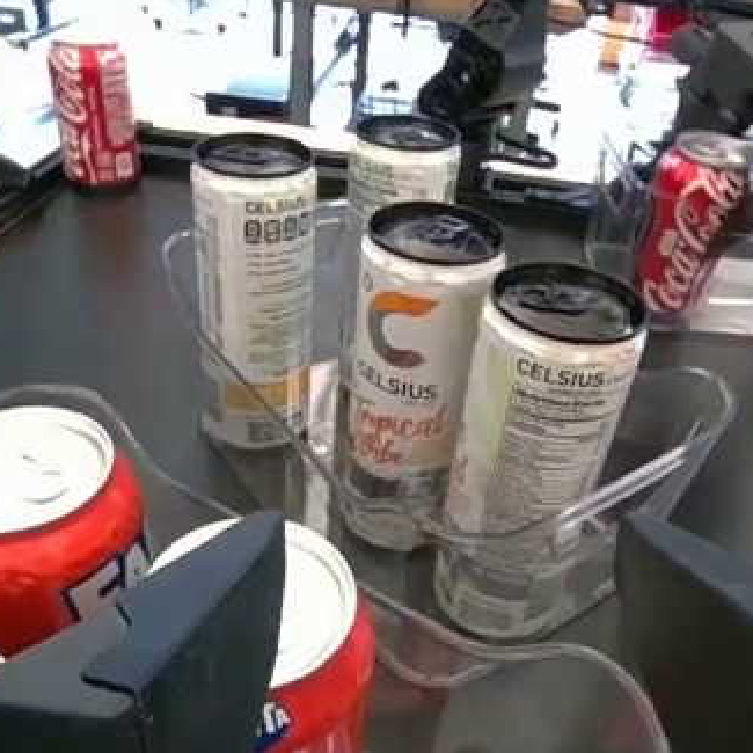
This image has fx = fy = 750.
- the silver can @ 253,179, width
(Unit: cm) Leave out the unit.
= 5
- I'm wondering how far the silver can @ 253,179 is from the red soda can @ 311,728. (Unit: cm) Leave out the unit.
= 23
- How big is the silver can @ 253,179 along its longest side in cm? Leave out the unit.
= 16
